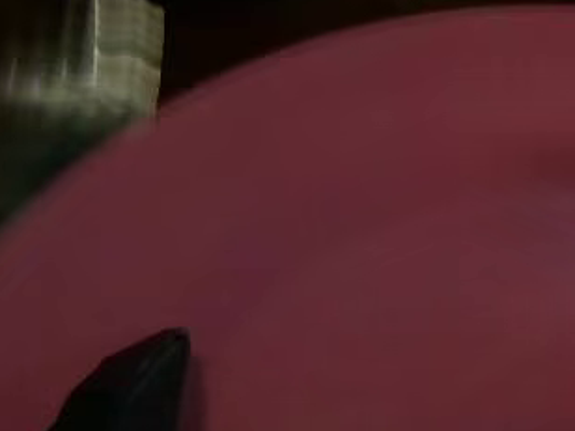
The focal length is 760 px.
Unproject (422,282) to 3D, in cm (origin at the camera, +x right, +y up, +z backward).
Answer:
(2.0, -1.0, -10.9)

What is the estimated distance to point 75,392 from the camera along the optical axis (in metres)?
0.09

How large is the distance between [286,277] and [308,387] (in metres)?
0.02

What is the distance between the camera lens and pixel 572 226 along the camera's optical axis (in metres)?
0.11

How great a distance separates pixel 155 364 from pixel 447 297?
44mm

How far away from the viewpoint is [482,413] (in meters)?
0.10

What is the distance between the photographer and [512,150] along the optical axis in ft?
0.37

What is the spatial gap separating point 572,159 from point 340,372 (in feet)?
0.16

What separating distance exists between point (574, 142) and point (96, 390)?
0.255ft

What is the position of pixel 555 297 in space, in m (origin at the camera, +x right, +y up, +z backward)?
(0.039, -0.012, -0.106)

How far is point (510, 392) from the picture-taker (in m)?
0.10

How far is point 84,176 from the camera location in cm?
10.5

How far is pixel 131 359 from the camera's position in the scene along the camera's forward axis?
0.09 meters

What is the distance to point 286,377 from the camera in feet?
0.33

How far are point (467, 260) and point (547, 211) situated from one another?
0.60 inches

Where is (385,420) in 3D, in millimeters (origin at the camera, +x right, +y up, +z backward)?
(13, -27, -98)

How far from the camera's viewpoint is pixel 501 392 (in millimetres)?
98
